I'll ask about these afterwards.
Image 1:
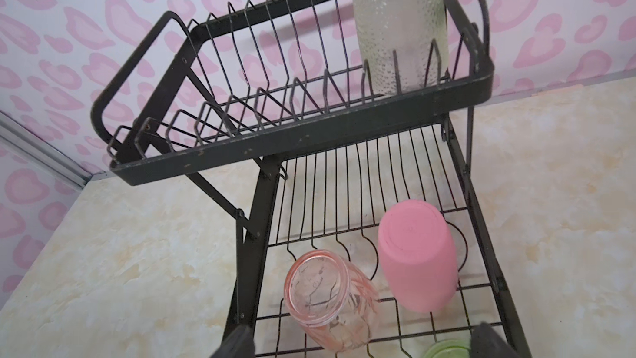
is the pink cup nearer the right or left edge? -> right
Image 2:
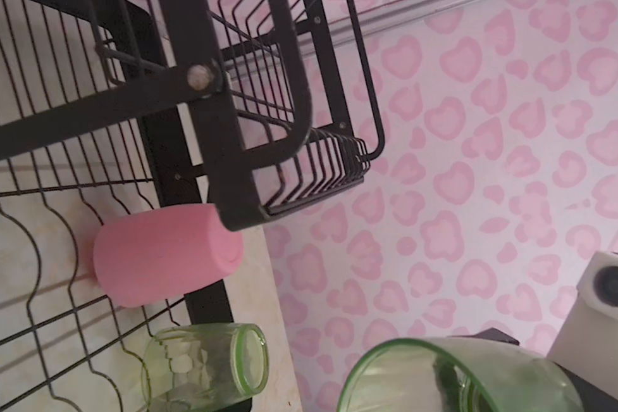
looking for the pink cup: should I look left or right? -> left
